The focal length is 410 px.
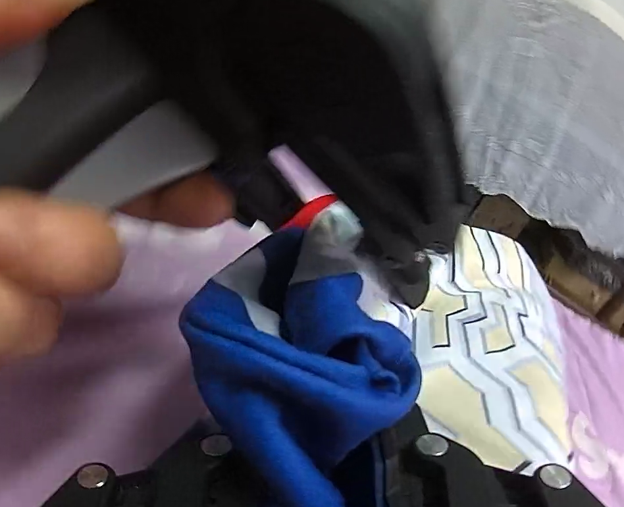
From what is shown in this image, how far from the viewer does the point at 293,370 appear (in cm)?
7.7

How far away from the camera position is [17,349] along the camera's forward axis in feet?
0.218

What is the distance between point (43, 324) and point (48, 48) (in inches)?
2.17

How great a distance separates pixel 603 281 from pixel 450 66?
79.6 cm

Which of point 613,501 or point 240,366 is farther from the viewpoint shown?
point 613,501

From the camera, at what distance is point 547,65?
868 millimetres

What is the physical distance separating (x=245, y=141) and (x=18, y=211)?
0.145ft

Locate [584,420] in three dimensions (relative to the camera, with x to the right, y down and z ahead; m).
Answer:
(0.276, 0.166, 0.316)

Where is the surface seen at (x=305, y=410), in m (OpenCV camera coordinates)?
(-0.001, 0.031, 0.076)

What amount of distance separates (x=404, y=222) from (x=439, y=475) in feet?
0.179

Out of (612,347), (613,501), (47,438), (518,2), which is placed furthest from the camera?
(518,2)

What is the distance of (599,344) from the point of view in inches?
19.43

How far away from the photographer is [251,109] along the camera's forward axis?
0.219 feet

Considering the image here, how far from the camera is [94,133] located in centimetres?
5.6

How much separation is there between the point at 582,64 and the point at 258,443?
118.8 cm

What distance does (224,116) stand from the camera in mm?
65

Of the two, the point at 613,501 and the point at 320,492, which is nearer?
the point at 320,492

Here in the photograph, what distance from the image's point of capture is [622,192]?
2.933ft

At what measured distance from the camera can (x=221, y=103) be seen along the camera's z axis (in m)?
0.063

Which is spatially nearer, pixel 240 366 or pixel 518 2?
pixel 240 366

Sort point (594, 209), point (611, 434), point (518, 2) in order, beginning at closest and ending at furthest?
point (611, 434) → point (518, 2) → point (594, 209)

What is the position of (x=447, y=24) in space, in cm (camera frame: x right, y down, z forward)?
(36.7, -63.2, 94.0)
